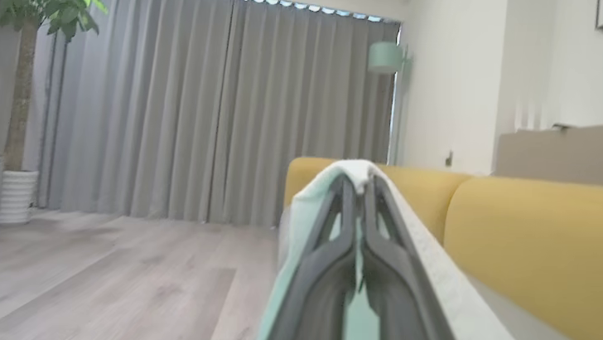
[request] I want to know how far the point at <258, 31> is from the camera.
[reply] 3.67 metres
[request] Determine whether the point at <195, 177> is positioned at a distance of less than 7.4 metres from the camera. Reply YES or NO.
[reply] YES
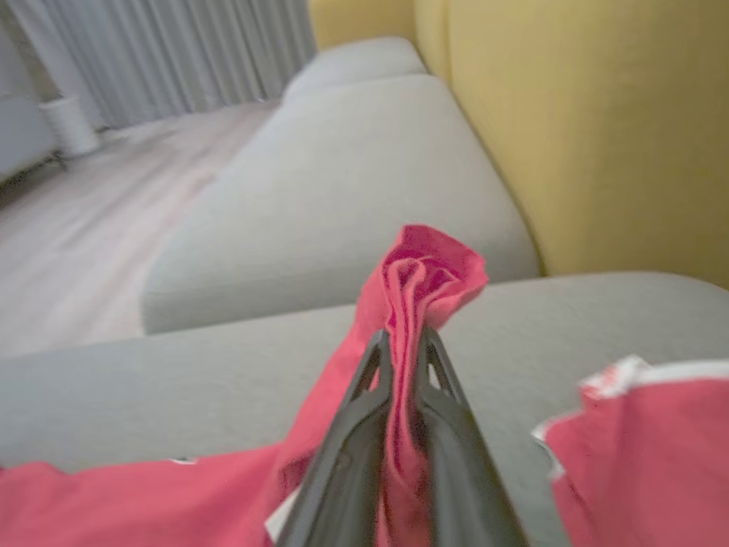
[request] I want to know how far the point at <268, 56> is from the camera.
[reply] 3.26 metres
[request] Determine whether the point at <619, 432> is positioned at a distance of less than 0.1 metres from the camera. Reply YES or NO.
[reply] NO
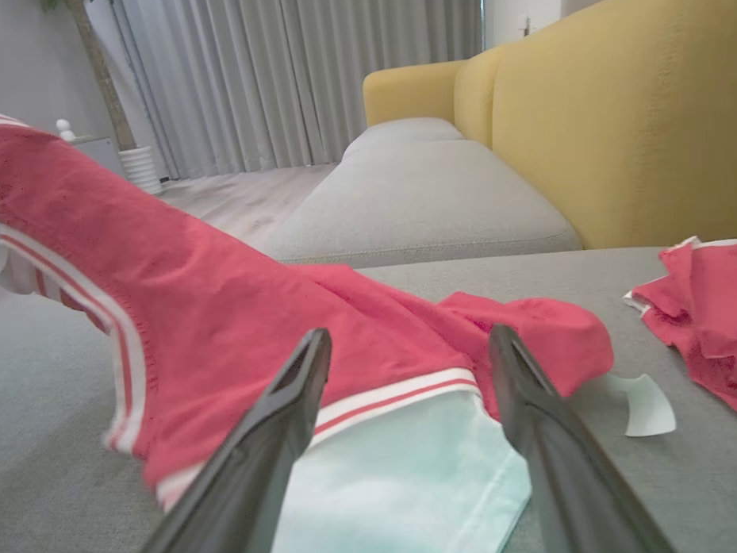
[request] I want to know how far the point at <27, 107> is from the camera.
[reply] 2.58 metres
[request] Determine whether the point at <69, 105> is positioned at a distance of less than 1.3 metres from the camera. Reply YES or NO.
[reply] NO
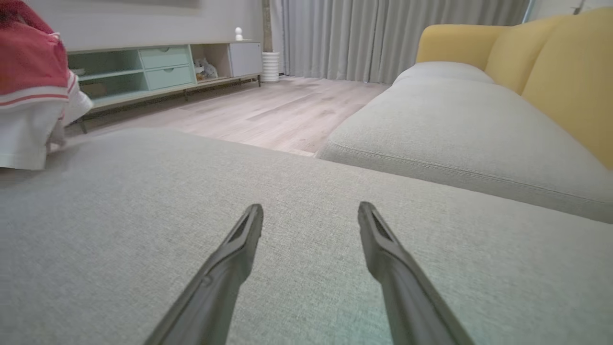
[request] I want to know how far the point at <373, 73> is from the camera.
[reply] 3.22 metres
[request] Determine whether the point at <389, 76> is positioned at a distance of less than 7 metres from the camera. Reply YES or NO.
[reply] YES
